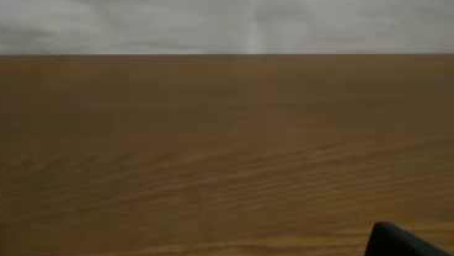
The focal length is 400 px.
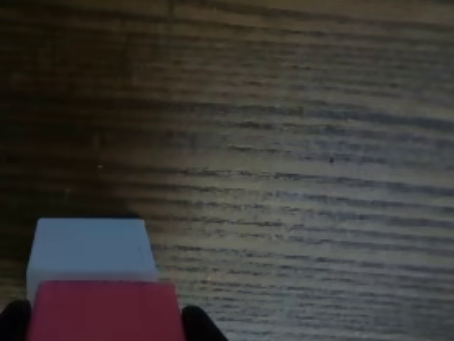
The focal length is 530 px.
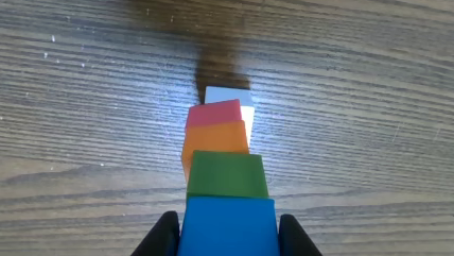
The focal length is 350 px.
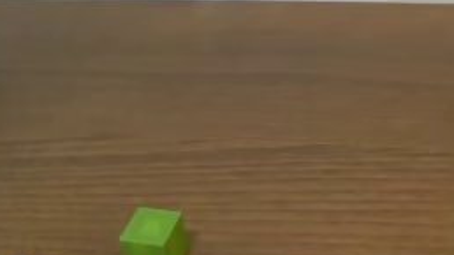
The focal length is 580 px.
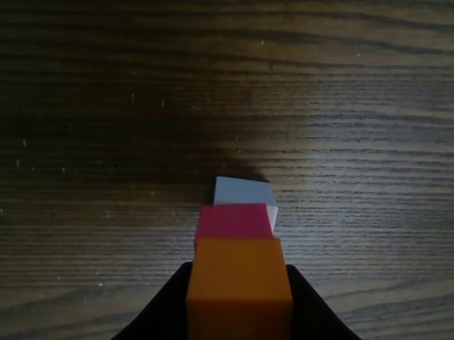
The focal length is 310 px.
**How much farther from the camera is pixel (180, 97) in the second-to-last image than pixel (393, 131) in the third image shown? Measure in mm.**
278 mm

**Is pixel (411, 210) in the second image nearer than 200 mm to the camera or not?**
Yes

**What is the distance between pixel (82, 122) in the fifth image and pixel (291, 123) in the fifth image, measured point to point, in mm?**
93 mm

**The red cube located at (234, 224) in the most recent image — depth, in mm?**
109 mm

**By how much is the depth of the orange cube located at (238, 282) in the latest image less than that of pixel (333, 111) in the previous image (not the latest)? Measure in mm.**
371 mm

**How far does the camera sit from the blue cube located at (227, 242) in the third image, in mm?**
86 mm

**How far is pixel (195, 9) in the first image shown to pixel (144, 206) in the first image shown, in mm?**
374 mm

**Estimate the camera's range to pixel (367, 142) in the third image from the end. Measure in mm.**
218 mm

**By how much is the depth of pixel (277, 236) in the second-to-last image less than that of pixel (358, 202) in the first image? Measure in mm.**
59 mm

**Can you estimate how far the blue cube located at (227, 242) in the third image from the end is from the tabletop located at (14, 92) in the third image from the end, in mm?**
173 mm

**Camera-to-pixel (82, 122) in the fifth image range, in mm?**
137 mm

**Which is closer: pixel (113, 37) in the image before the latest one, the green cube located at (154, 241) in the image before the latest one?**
The green cube located at (154, 241) in the image before the latest one

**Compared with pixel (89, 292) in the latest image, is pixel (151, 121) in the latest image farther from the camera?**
No

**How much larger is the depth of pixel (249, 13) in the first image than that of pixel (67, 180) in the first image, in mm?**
291 mm

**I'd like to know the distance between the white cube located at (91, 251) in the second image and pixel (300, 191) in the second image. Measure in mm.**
55 mm

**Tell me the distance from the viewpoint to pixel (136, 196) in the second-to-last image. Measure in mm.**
394 mm

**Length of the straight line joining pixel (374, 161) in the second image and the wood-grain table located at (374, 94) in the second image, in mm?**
16 mm

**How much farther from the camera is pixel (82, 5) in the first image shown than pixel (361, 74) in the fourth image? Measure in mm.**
75 mm

